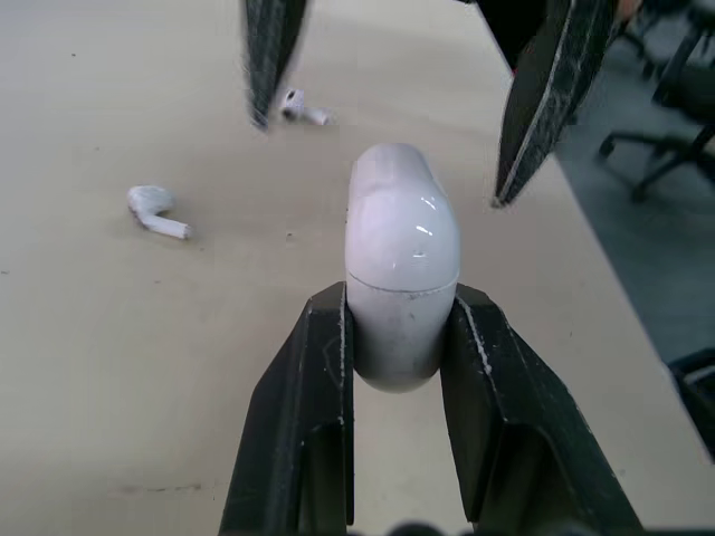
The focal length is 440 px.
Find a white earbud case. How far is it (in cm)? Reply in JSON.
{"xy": [401, 269], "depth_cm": 7.1}
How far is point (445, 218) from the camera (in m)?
0.075
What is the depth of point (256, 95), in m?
0.106
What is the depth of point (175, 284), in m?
0.157
